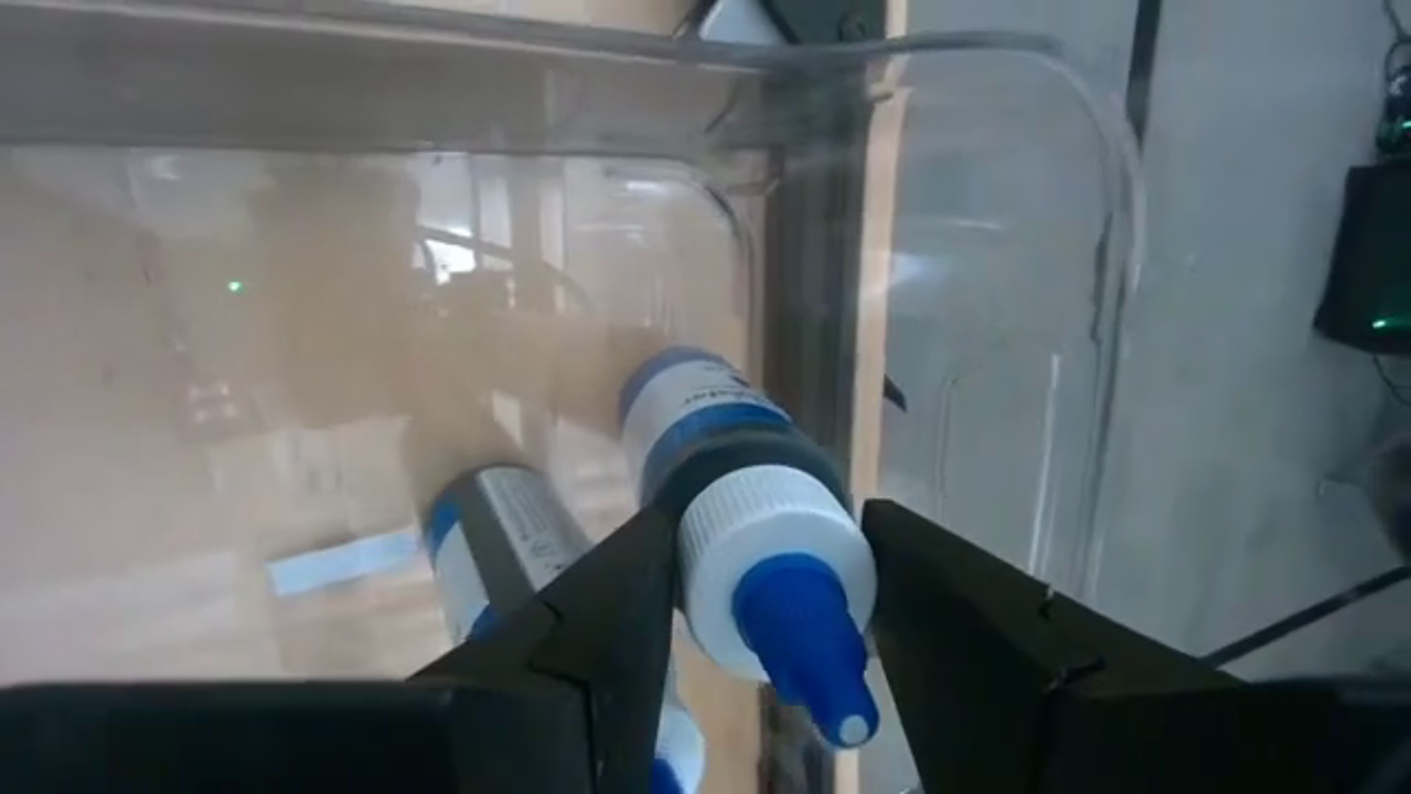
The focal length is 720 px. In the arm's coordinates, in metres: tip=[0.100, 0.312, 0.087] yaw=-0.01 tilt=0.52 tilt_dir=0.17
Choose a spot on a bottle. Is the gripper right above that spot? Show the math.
Bottle: pixel (733, 473)
Spot straight below the gripper: (576, 397)
Error right in the picture ≈ -0.008 m (measured parallel to the ground, though from here the point appears right of the landing spot)
Error up in the picture ≈ 0.011 m (measured parallel to the ground, though from here the point appears below the landing spot)
Picture right, in the arm's axes = (cos(yaw), sin(yaw)) = (cos(-0.01), sin(-0.01)) = (1.000, -0.010)
Picture up, in the arm's axes = (-sin(yaw), cos(yaw)) = (0.010, 1.000)
Move = error right × picture right + error up × picture up = -0.008 × (1.000, -0.010) + 0.011 × (0.010, 1.000) = (-0.008, 0.011) m
Target = tip + move = (0.100, 0.312) + (-0.008, 0.011) = (0.092, 0.323) m
Length of the move = √((-0.008)² + 0.011²) = 0.014 m
Lined up (within 0.02 m)? 0.014 < 0.02, so yes
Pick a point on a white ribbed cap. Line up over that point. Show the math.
White ribbed cap: pixel (766, 514)
Spot straight below the gripper: (576, 397)
Error right in the picture ≈ -0.011 m (measured parallel to the ground, though from here the point appears right of the landing spot)
Error up in the picture ≈ 0.010 m (measured parallel to the ground, though from here the point appears below the landing spot)
Picture right, in the arm's axes = (cos(yaw), sin(yaw)) = (cos(-0.01), sin(-0.01)) = (1.000, -0.010)
Picture up, in the arm's axes = (-sin(yaw), cos(yaw)) = (0.010, 1.000)
Move = error right × picture right + error up × picture up = -0.011 × (1.000, -0.010) + 0.010 × (0.010, 1.000) = (-0.011, 0.010) m
Target = tip + move = (0.100, 0.312) + (-0.011, 0.010) = (0.089, 0.322) m
Length of the move = √((-0.011)² + 0.010²) = 0.015 m
Already lined up (within 0.02 m)? 0.015 < 0.02, so yes
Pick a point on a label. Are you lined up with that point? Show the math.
Label: pixel (697, 384)
Spot straight below the gripper: (576, 397)
Error right in the picture ≈ 0.005 m
Error up in the picture ≈ 0.015 m
Picture right, in the arm's axes = (cos(yaw), sin(yaw)) = (cos(-0.01), sin(-0.01)) = (1.000, -0.010)
Picture up, in the arm's axes = (-sin(yaw), cos(yaw)) = (0.010, 1.000)
Move = error right × picture right + error up × picture up = 0.005 × (1.000, -0.010) + 0.015 × (0.010, 1.000) = (0.005, 0.015) m
Target = tip + move = (0.100, 0.312) + (0.005, 0.015) = (0.105, 0.327) m
Length of the move = √(0.005² + 0.015²) = 0.016 m
Lined up (within 0.02 m)? 0.016 < 0.02, so yes
